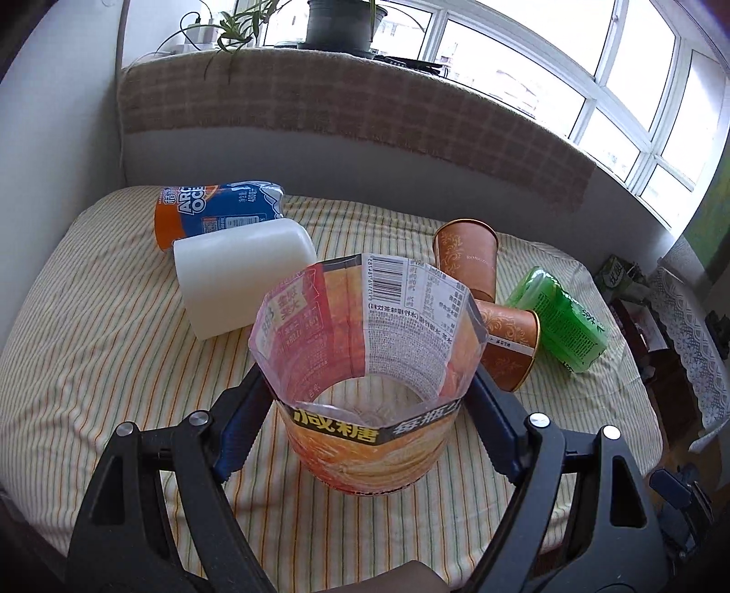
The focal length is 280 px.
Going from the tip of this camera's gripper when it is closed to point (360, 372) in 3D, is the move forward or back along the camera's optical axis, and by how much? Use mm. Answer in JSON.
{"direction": "forward", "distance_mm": 27}

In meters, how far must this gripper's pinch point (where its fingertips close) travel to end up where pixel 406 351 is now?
0.024

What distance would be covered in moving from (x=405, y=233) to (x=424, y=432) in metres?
0.287

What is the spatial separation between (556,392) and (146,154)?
2.255 feet

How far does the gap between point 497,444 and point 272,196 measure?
0.241m

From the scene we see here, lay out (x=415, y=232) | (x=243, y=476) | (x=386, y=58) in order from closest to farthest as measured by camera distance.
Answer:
(x=243, y=476) → (x=415, y=232) → (x=386, y=58)

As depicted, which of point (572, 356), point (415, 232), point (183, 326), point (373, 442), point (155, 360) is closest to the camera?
point (373, 442)

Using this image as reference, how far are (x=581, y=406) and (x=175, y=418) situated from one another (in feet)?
1.187

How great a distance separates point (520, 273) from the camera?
34.2 centimetres

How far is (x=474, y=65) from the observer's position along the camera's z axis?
2.745 ft

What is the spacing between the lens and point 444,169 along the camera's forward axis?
0.430 m

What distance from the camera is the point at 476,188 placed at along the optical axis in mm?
454

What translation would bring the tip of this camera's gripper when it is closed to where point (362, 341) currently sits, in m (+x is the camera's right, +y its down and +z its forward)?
(-0.002, -0.008, 0.013)

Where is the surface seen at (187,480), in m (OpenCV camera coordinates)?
(-0.044, 0.047, 0.047)

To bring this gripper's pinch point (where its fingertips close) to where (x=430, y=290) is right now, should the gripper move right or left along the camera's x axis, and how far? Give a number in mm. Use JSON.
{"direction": "right", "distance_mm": 28}

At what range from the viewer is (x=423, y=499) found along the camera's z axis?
0.467 ft

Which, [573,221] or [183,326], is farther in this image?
[573,221]

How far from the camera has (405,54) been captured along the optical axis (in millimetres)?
829

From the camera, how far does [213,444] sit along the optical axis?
2.51 inches

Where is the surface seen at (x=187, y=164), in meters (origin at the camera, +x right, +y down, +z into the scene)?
(-0.306, -0.214, 0.377)

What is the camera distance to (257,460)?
0.455 ft

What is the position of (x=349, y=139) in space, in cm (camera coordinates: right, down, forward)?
(-2.5, -23.0, 38.8)

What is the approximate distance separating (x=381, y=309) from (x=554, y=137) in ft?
1.651

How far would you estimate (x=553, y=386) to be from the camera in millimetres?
226

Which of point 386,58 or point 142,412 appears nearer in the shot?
point 142,412

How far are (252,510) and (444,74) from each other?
3.058 feet

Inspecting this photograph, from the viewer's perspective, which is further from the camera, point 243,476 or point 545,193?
point 545,193
